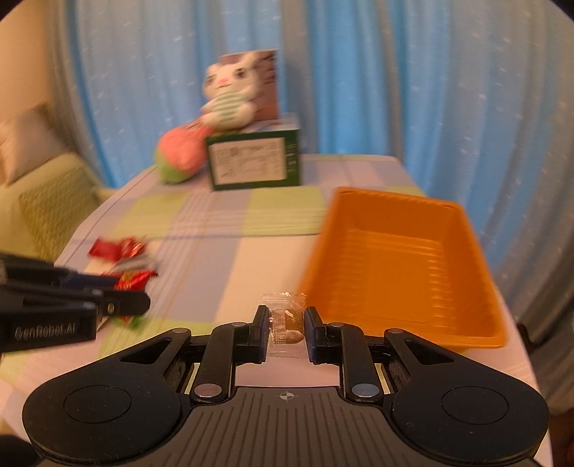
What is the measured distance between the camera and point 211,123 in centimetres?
51.7

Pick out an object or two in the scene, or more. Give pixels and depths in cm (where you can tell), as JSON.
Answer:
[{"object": "orange tray", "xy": [402, 266], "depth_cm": 36.4}, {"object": "clear-wrapped brown snack", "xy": [287, 320]}, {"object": "cushioned seat", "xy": [47, 190]}]

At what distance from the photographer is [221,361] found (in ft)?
0.228

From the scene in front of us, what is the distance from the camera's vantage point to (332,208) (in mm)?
375

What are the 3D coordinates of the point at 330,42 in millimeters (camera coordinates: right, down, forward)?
(127, -604, 611)

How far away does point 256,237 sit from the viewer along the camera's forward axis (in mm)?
443

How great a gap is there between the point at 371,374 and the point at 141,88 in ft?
4.166

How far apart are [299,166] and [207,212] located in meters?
0.213

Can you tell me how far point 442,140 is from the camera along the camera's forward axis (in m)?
0.702

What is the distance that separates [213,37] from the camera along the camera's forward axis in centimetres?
69.9

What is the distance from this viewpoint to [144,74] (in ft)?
2.729

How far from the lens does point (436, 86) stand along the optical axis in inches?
23.71

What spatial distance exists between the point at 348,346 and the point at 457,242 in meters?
0.346

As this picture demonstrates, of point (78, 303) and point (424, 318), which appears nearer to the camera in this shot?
point (78, 303)

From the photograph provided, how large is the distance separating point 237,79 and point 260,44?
1.184 ft

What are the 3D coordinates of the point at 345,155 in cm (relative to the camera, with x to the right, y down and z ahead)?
(17.0, -26.9, 73.5)

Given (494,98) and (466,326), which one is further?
(494,98)

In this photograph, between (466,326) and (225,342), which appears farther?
(466,326)
